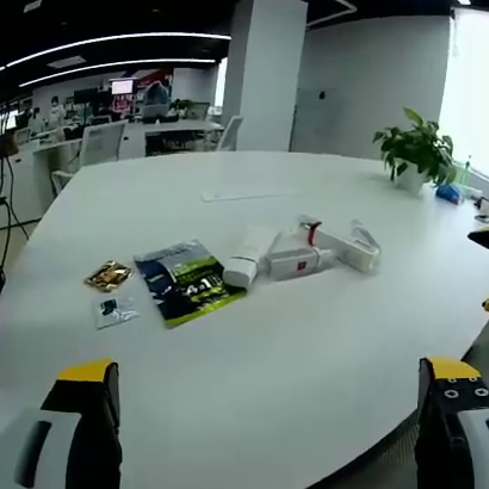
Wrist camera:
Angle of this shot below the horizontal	32°
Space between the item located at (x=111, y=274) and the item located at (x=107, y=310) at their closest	1.5 cm
